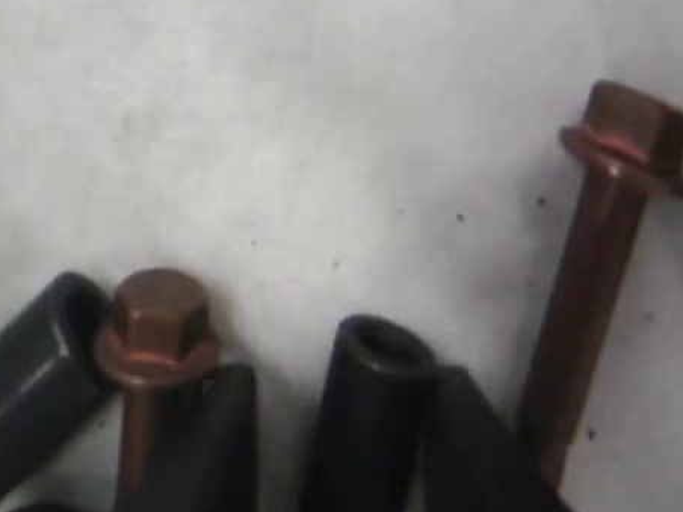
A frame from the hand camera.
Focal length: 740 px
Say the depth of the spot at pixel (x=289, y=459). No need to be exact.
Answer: 13 cm
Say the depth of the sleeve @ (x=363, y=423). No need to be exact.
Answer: 11 cm
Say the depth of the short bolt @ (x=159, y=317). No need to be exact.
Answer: 11 cm
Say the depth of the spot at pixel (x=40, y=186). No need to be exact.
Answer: 13 cm
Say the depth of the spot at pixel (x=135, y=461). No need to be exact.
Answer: 11 cm
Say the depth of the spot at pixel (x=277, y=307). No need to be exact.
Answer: 13 cm
